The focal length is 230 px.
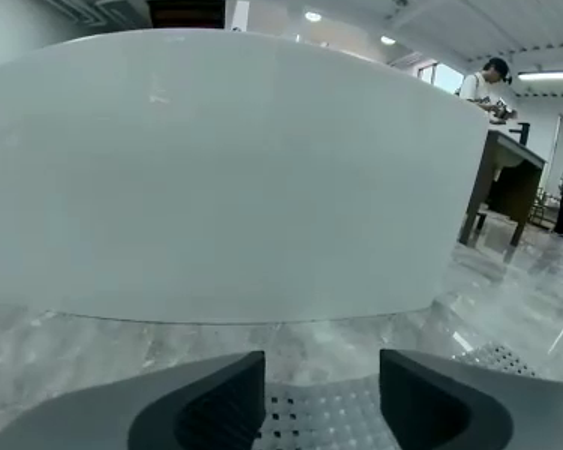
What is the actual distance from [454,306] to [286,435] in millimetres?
641

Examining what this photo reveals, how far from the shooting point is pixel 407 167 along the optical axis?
0.417m

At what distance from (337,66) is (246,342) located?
1.840ft

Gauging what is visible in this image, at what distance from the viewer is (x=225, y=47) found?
32.9 centimetres

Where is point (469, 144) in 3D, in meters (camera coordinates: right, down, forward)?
(0.431, -0.204, 0.411)

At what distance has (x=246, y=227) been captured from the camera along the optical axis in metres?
0.431

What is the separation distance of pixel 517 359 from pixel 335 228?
0.601m

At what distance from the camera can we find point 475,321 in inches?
19.28

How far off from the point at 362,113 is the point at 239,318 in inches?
19.70

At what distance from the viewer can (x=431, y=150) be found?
1.344ft

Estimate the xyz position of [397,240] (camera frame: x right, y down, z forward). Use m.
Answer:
(0.264, 0.034, 0.475)

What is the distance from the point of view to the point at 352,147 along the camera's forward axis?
39.7 centimetres

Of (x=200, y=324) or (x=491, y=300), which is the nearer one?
(x=200, y=324)

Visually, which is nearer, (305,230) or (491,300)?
(305,230)

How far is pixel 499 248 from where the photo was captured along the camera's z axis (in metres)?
1.217

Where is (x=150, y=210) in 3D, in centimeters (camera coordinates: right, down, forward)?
(-23.8, -2.8, 40.3)

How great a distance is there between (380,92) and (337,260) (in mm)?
351

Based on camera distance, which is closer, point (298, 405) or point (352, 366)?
point (298, 405)

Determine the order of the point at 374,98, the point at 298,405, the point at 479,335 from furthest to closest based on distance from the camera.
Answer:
1. the point at 479,335
2. the point at 374,98
3. the point at 298,405

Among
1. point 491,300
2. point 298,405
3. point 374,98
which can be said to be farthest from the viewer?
point 491,300

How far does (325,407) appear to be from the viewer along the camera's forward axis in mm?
304

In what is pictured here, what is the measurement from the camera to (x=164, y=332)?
0.458 metres

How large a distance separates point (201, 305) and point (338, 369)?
0.317 metres
